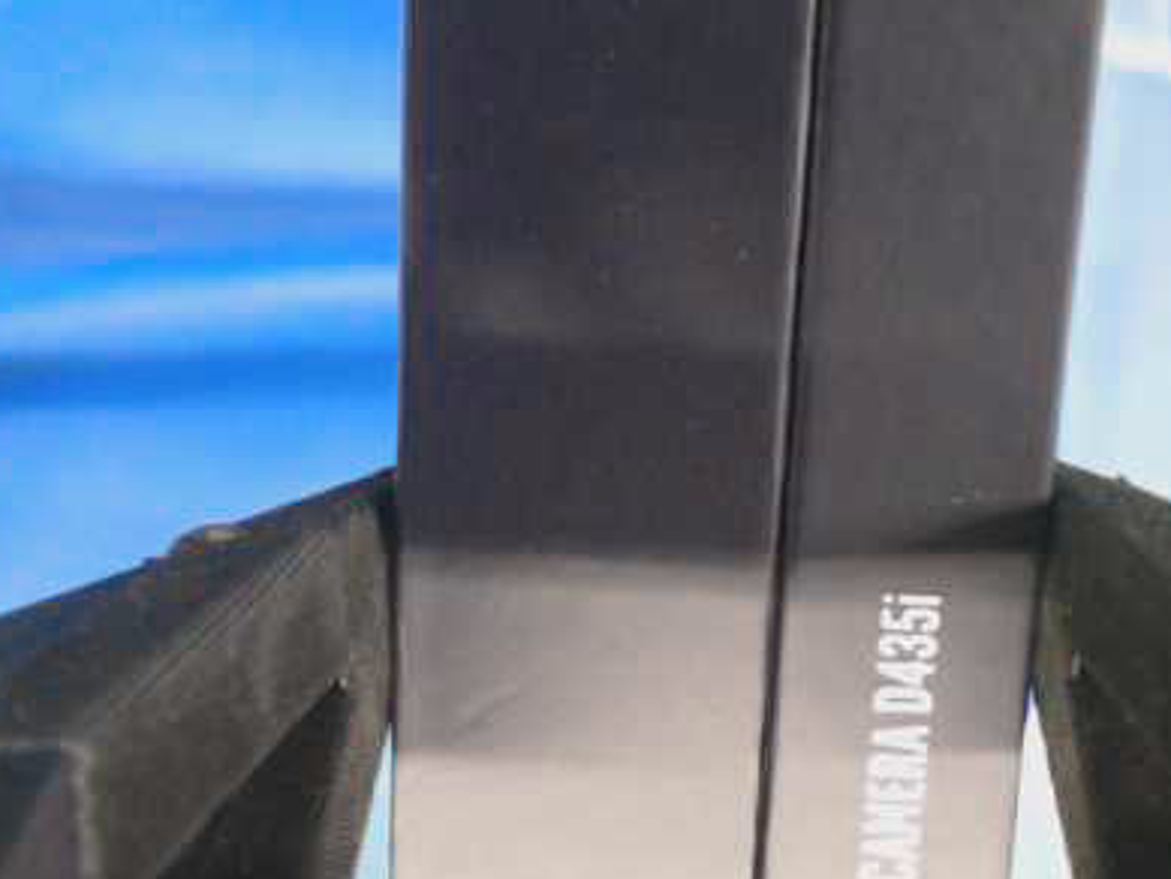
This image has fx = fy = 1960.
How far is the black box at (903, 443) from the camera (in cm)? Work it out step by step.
Physical size ≈ 1.9 cm
Edges: (793, 432), (1050, 458)
Apparent size = √((1050 - 793)² + (458 - 432)²) = 258 px
Distance from the camera = focal length · physical size / apparent size = 1960 · 1.9 / 258 = 14.4 cm
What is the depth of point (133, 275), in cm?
37.7
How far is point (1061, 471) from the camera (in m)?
0.149
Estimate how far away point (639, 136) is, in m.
0.143
